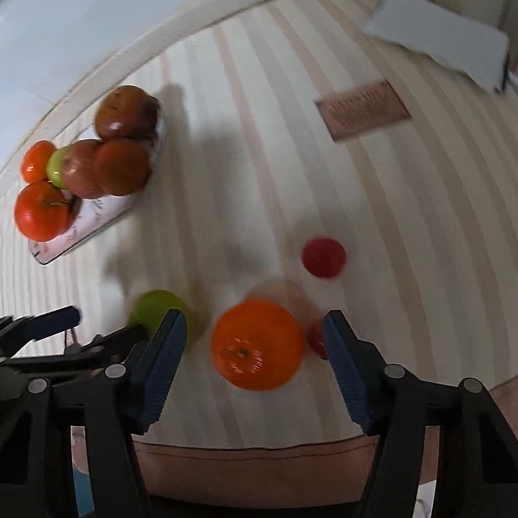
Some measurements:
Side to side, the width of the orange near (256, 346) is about 5.9 centimeters.
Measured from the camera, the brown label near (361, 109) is 21.1 centimeters away.
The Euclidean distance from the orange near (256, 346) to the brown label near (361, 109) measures 20.3 centimeters.
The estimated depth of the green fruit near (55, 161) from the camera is 26.5 centimeters.
